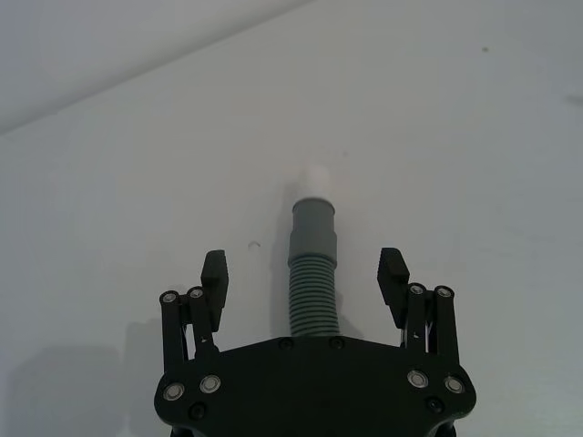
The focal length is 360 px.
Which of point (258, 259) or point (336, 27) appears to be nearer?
point (258, 259)

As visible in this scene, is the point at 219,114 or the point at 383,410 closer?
the point at 383,410

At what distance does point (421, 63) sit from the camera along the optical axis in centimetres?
32.0

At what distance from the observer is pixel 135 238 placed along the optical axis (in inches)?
10.70

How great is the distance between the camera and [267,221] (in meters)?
0.267

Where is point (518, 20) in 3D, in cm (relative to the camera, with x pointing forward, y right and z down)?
(33.8, 21.7, -19.0)

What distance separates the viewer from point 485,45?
32.3cm

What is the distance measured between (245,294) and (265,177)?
9.8cm

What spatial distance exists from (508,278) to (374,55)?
0.227m

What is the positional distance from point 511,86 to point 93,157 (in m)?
0.367

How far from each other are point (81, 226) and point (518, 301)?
0.315 m

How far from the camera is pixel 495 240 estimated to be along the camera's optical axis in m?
0.234

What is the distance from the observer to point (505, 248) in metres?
0.231

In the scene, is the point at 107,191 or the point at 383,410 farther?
the point at 107,191

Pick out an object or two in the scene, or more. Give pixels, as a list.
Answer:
- smooth grey cuff (314, 223)

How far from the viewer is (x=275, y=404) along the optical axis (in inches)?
3.82

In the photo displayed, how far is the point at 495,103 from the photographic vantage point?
0.289 meters

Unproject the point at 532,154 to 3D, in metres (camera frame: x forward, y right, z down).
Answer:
(0.263, 0.179, -0.049)
